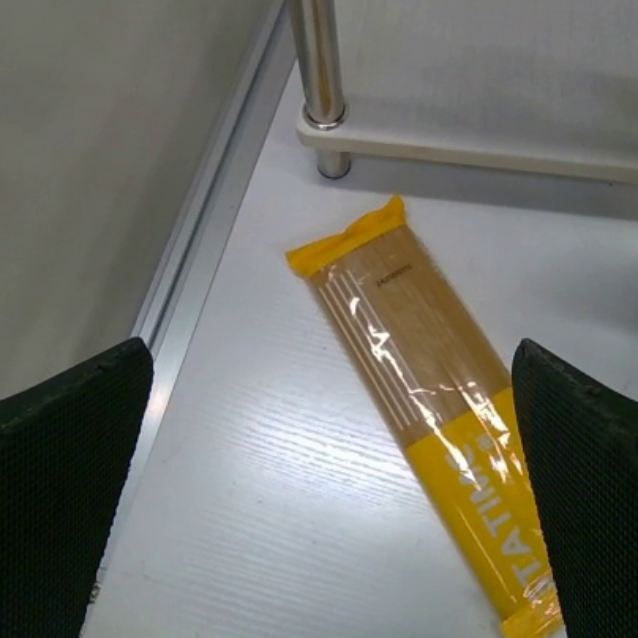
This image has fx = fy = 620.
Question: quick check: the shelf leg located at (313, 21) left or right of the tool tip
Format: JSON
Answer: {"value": "left"}

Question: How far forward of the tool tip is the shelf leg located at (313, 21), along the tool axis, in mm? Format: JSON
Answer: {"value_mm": 231}

